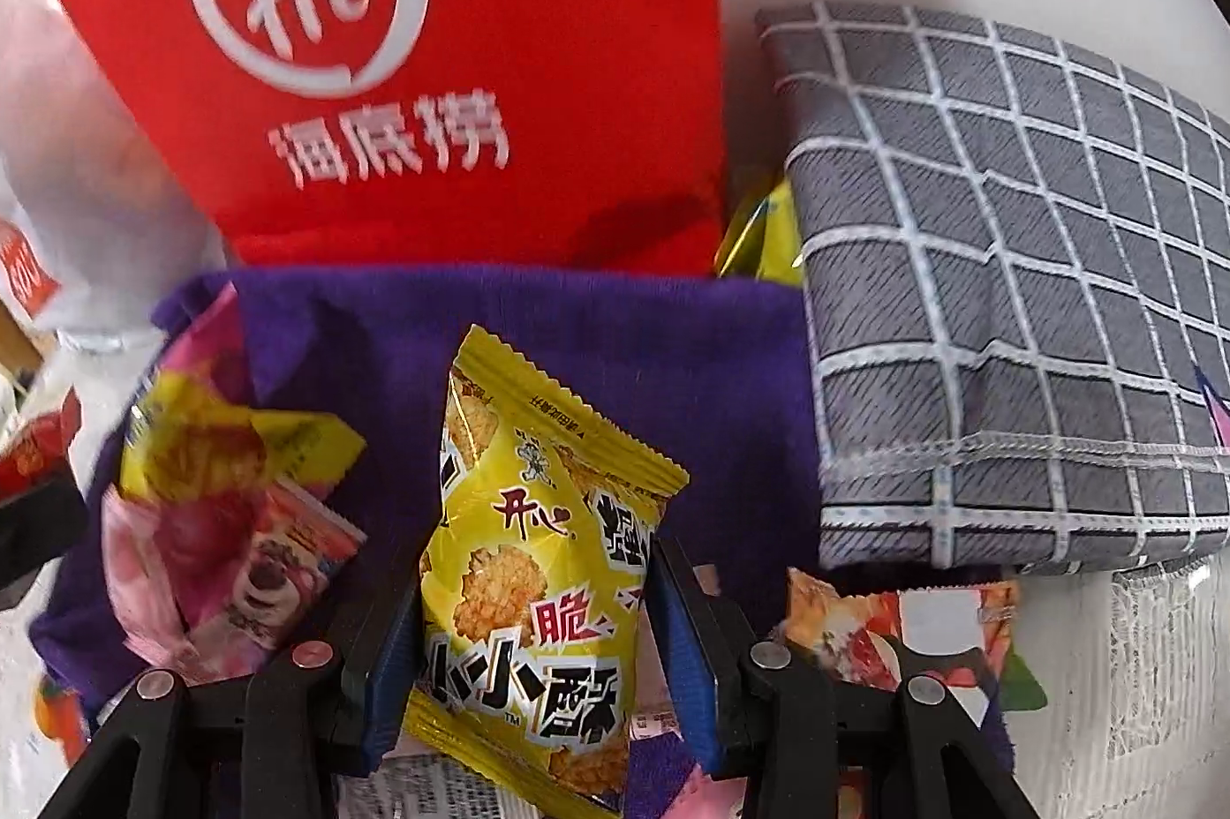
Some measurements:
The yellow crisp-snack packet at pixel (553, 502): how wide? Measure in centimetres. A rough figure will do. 4 centimetres
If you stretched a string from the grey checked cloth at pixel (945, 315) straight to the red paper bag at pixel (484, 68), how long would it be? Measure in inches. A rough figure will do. That's roughly 6 inches.
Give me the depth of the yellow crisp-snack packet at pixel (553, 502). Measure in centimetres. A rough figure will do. Somewhere near 9 centimetres.
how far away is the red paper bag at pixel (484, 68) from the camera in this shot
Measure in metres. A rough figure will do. Roughly 0.13 metres from the viewpoint.
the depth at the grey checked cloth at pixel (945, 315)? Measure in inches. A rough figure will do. Maybe 5 inches.
